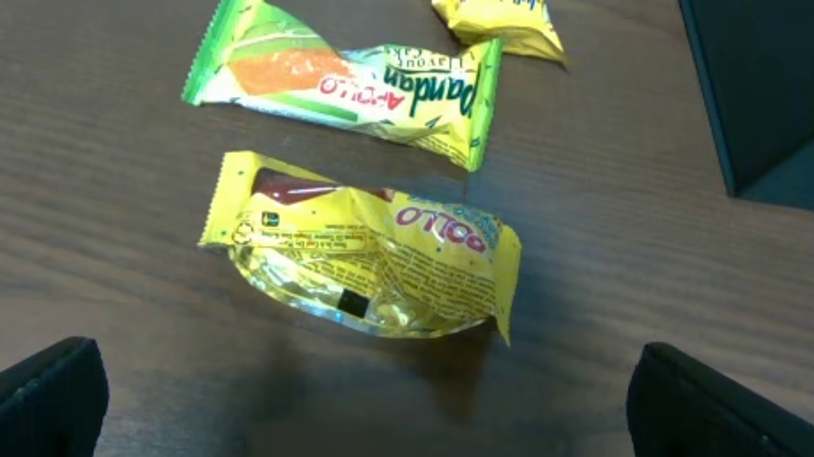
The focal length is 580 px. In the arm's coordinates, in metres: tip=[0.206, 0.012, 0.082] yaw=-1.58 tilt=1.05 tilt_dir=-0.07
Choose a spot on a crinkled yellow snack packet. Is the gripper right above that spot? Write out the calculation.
Crinkled yellow snack packet: at (391, 263)
Where the gripper would land: (328, 453)
Error right in the picture ~ 0.017 m
Error up in the picture ~ 0.052 m
Picture right, in the arm's axes = (cos(yaw), sin(yaw)) = (cos(-1.58), sin(-1.58)) = (-0.009, -1.000)
Picture up, in the arm's axes = (-sin(yaw), cos(yaw)) = (1.000, -0.009)
Move = error right * picture right + error up * picture up = 0.017 * (-0.009, -1.000) + 0.052 * (1.000, -0.009) = (0.052, -0.017) m
Target = tip + move = (0.206, 0.012) + (0.052, -0.017) = (0.258, -0.005) m
Distance to move = sqrt(0.052**2 + (-0.017)**2) = 0.055 m
Lined up (within 0.02 m)? 0.055 >= 0.02, so no
